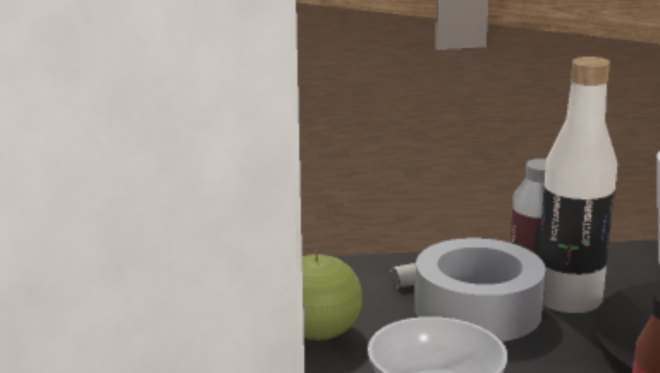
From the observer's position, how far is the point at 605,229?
0.989 m

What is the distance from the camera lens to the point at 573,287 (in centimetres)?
100.3

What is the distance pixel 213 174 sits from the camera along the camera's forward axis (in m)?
0.676

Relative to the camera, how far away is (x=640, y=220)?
275.8 centimetres

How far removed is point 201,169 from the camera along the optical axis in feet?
2.193

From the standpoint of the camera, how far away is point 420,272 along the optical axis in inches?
38.76

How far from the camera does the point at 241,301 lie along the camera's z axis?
72.3cm

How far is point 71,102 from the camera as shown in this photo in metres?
0.598

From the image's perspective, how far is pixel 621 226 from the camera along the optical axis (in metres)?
2.731
